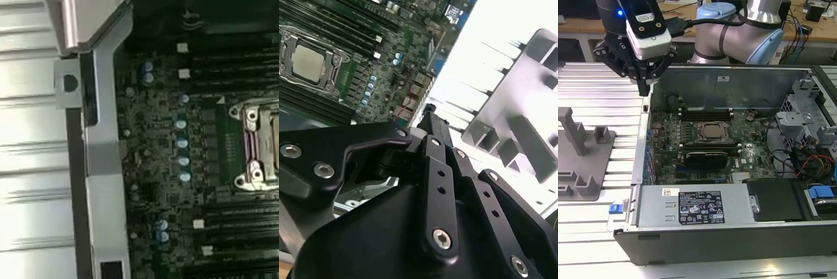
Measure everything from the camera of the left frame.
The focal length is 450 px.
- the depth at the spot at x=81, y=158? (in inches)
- 13.8 in
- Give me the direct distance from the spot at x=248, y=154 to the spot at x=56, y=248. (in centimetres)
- 17.3 cm
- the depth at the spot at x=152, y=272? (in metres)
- 0.352 m
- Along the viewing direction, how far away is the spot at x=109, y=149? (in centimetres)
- 21.8 cm
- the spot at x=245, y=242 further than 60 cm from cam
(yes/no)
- no
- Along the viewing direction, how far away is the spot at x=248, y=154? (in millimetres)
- 364 mm
